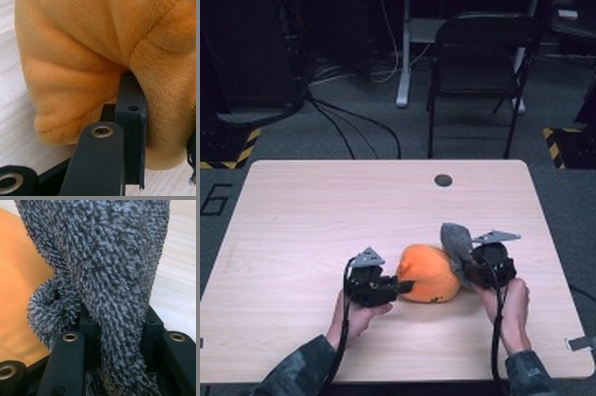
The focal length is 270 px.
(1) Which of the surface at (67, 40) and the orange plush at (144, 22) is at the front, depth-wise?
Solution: The orange plush at (144, 22).
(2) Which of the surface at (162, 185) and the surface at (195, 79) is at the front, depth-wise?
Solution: The surface at (195, 79).
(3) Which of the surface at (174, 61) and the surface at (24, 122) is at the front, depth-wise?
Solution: The surface at (174, 61).
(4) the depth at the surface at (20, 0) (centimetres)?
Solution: 9.5 cm.
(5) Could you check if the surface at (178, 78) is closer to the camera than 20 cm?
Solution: Yes.
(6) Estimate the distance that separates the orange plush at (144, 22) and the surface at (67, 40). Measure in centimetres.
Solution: 3.3 cm.
